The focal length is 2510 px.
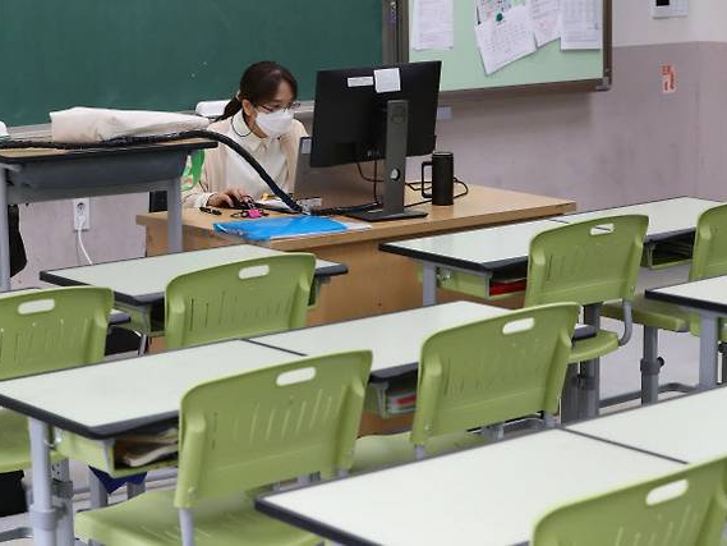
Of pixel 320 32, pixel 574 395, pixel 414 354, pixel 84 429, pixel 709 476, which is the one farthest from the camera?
pixel 320 32

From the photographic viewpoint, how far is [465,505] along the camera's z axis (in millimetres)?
3745

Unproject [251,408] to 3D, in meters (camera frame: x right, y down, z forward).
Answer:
(-0.21, 0.25, 4.59)

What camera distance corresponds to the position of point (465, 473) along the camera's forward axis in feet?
13.1

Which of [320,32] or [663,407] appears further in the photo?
[320,32]

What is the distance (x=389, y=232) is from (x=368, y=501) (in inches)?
168

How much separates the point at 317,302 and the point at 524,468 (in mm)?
3049

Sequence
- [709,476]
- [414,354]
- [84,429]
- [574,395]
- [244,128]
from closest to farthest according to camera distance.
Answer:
[709,476] < [84,429] < [414,354] < [574,395] < [244,128]

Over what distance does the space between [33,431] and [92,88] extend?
18.0 ft

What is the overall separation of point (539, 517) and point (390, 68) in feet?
16.7

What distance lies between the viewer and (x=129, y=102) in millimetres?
10375

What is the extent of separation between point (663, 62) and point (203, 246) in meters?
5.91

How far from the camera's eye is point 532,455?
412cm

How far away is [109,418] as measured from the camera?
182 inches

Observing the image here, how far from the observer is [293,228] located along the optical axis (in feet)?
25.8

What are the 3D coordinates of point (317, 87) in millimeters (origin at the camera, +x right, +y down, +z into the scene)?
(-147, -590, 8002)

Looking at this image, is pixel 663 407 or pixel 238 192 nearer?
pixel 663 407

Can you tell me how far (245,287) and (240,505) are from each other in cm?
120

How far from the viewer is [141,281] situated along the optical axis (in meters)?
6.68

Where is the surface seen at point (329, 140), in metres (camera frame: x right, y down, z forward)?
(-0.11, -0.43, 8.18)

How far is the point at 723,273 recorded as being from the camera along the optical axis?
7.58 metres

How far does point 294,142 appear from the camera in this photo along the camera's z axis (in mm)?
9252

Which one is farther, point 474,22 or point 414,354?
point 474,22
